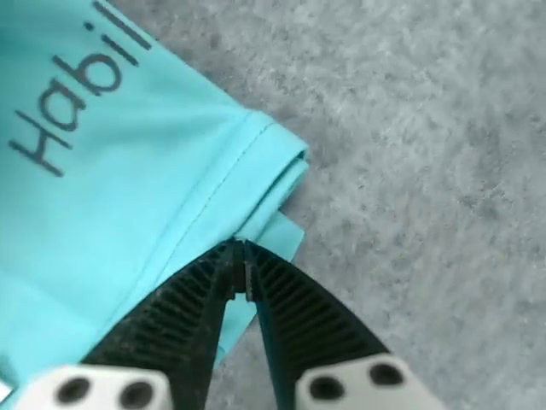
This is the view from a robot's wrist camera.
<question>Find the depth of the surface at <342, 196>. (in centimeters) A rough figure will do. Answer in a sentence.</question>
<answer>The surface at <342, 196> has a depth from the camera of 15cm.</answer>
<question>does the surface at <309, 308> exceed 7cm in distance from the camera</question>
<answer>yes</answer>
<question>Taking depth into account, what's the distance between the surface at <113, 148> and the surface at <360, 331>? (in centimeters) A rough figure will do. Answer in a sentence.</question>
<answer>distance from the surface at <113, 148> to the surface at <360, 331> is roughly 10cm</answer>
<question>How far away does the surface at <43, 55> sit from the point where this was shot? (in centimeters) A rough figure will do. Answer in a sentence.</question>
<answer>The estimated depth of the surface at <43, 55> from the camera is 12cm.</answer>
<question>Determine whether the surface at <113, 148> is positioned at a distance of less than 20cm from the camera.</question>
<answer>yes</answer>
<question>Please report the distance between the lens and the surface at <473, 278>. (in centimeters) A rough figure will do. Answer in a sentence.</question>
<answer>The photo places the surface at <473, 278> at a depth of 17cm.</answer>
<question>Now find how far the surface at <473, 278> is from the surface at <309, 308>. (in centimeters) A rough figure will do. Answer in a sentence.</question>
<answer>The 3D distance between the surface at <309, 308> and the surface at <473, 278> comes to 11cm.</answer>
